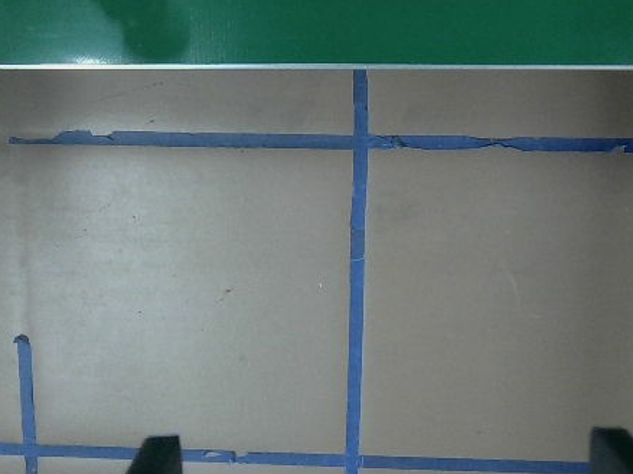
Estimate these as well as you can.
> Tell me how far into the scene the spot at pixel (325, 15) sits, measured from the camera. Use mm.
379 mm
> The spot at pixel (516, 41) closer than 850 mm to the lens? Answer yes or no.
Yes
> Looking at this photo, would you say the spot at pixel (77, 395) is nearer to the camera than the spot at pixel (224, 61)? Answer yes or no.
No
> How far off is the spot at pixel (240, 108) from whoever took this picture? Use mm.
466 mm
